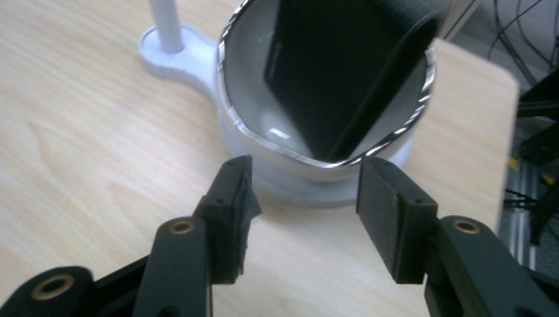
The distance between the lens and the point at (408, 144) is 0.26 m.
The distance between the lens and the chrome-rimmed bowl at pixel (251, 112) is 0.22 m.
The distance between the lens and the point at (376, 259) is 0.21 m.
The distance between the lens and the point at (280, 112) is 0.22 m.
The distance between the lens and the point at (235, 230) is 0.08 m.
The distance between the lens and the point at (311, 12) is 0.15 m.
